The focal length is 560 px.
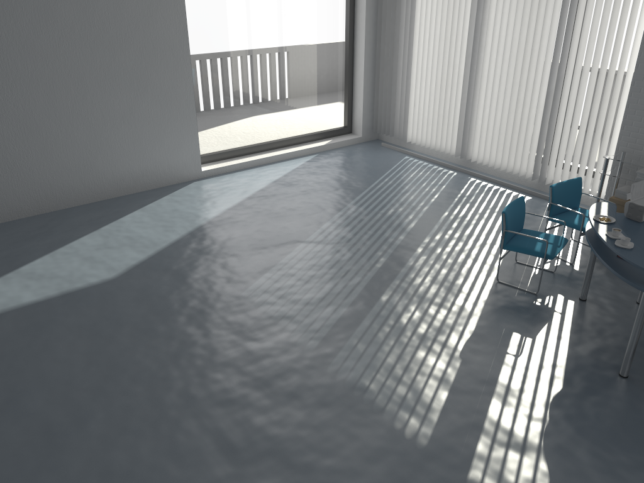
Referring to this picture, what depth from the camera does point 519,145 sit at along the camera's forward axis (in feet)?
24.3

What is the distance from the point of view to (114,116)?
6.90 m

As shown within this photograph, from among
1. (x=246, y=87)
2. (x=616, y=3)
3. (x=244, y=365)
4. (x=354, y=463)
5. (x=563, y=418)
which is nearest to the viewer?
(x=354, y=463)

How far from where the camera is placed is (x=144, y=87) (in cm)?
700

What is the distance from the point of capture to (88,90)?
21.7 ft

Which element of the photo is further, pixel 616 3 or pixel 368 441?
pixel 616 3

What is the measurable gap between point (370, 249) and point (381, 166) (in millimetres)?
2811

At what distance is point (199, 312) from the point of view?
4812mm

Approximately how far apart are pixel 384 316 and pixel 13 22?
16.3 feet

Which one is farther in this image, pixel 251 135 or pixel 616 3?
pixel 251 135

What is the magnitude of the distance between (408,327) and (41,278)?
350 centimetres

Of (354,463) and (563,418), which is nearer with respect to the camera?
(354,463)

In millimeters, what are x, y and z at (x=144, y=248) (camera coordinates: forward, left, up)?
(5940, 1892, -70)

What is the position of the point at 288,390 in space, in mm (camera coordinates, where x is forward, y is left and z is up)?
(3914, 232, -1048)

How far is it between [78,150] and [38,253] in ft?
5.08

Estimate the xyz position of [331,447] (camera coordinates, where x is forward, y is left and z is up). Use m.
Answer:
(3.45, -0.06, -1.27)

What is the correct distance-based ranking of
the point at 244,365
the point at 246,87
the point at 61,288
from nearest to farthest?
the point at 244,365
the point at 61,288
the point at 246,87

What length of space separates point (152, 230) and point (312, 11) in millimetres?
4362

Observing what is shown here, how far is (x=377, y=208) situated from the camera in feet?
22.7

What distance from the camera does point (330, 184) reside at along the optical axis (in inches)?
303

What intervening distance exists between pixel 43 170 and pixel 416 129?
17.7 ft

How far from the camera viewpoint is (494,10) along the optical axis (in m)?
7.22

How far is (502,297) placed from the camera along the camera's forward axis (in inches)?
198
